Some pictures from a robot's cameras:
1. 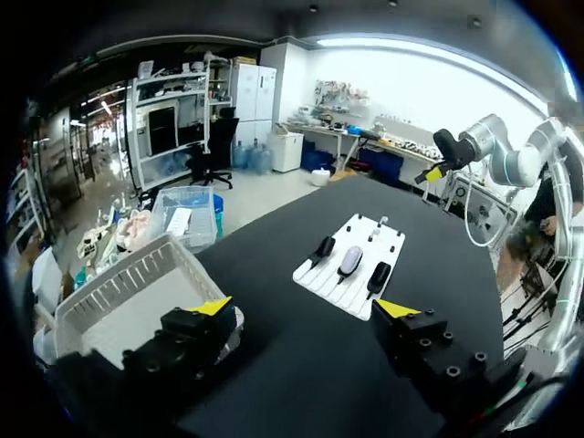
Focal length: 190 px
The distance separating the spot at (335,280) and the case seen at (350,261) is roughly 0.05 m.
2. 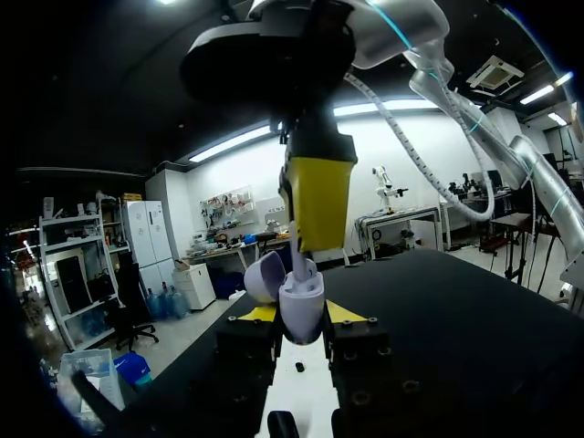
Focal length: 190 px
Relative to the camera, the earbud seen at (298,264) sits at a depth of 0.09 m.
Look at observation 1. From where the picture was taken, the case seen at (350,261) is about 0.32 m away.
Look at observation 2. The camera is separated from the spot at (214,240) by 3.25 m.
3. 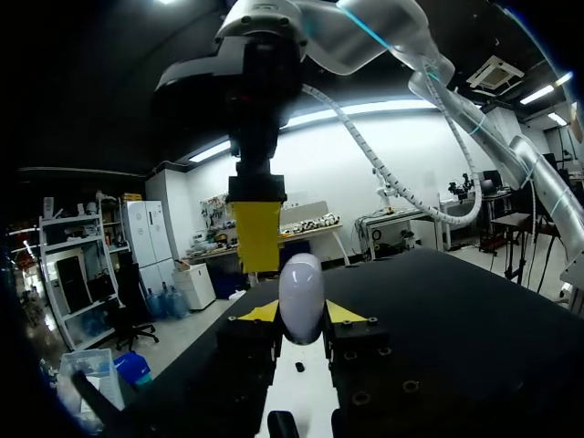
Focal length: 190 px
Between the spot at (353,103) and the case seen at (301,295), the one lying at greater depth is the spot at (353,103).
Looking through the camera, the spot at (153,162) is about 2.80 m away.
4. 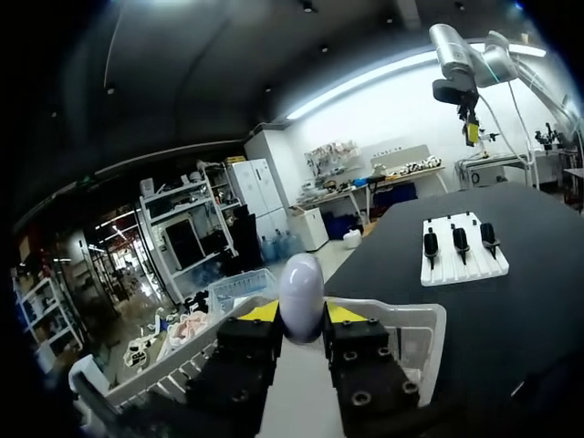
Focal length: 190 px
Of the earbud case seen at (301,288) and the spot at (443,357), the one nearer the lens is the earbud case seen at (301,288).
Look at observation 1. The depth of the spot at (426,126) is 2.23 m.
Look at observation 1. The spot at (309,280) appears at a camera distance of 0.34 m.
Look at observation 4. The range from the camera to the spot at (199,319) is 0.63 m.
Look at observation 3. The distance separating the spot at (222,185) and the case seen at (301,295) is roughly 3.72 m.
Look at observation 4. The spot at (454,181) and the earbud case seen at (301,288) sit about 3.33 m from each other.
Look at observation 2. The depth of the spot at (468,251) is 2.06 m.
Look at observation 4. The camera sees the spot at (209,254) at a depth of 2.65 m.
